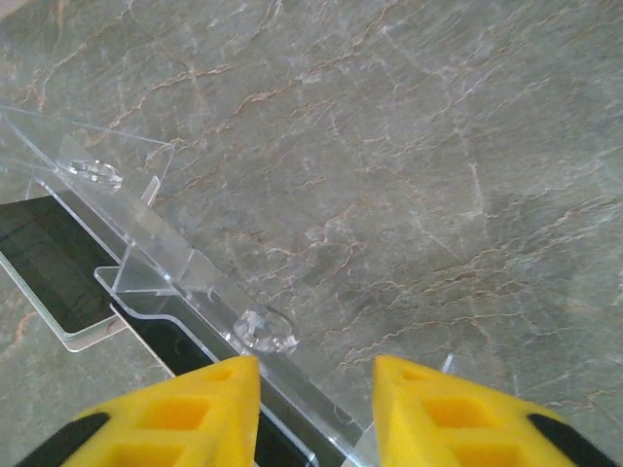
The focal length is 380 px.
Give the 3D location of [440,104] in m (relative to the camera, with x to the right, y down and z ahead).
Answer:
(0.056, -0.056, 0.170)

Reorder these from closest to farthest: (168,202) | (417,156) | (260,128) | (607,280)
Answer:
(607,280), (417,156), (260,128), (168,202)

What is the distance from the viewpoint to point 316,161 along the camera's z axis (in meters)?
0.198

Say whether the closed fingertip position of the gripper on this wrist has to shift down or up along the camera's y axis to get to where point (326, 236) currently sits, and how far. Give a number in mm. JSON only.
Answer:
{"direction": "up", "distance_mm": 32}

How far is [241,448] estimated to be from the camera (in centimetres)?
6.9

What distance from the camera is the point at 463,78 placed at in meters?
0.165

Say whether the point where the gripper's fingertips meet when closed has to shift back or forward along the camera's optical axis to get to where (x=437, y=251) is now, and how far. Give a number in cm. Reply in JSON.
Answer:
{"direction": "forward", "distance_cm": 7.8}

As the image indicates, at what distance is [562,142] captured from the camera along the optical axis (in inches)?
5.87

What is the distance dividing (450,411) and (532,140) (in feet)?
0.413

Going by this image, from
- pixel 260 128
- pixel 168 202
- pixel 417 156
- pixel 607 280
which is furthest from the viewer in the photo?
pixel 168 202

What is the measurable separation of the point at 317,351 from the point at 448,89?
14.2cm

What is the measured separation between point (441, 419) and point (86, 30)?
340 millimetres

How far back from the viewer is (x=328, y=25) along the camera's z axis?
7.60 inches

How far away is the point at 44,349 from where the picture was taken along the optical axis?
0.316 meters

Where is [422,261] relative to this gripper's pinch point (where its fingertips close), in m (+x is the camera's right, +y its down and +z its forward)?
(0.049, -0.021, 0.081)

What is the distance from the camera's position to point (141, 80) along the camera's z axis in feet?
0.838

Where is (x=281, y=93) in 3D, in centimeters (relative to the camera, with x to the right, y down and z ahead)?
(-1.8, -7.4, 20.6)

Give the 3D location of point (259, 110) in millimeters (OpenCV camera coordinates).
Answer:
(-31, -67, 213)

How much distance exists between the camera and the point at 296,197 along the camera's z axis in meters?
0.204

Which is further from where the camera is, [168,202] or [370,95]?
[168,202]

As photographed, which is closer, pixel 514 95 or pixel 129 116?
pixel 514 95

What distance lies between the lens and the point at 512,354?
0.521ft

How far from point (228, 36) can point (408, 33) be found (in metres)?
0.108

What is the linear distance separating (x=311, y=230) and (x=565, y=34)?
13.6 cm

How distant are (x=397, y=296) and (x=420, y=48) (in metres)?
0.115

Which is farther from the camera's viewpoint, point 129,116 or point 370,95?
point 129,116

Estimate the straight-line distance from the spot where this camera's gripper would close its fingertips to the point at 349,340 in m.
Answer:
0.102
